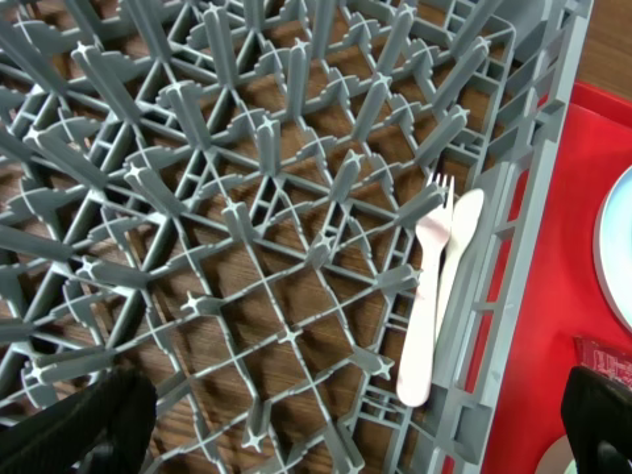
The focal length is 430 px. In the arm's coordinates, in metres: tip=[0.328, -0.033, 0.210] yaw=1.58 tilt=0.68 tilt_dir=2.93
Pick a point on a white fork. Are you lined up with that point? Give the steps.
White fork: pixel (435, 224)
Going straight down, the gripper lands at: (302, 346)
Gap right in the image ≈ 0.088 m
Gap up in the image ≈ 0.085 m
Image right, in the arm's axes = (cos(yaw), sin(yaw)) = (cos(1.58), sin(1.58)) = (-0.009, 1.000)
Image up, in the arm's axes = (-sin(yaw), cos(yaw)) = (-1.000, -0.009)
Move = gap right · image right + gap up · image up = 0.088 · (-0.009, 1.000) + 0.085 · (-1.000, -0.009) = (-0.086, 0.087) m
New position = tip + move = (0.328, -0.033) + (-0.086, 0.087) = (0.242, 0.054) m
Length of the move = √((-0.086)² + 0.087²) = 0.122 m
Lined up (within 0.02 m)? 0.122 ≥ 0.02, so no
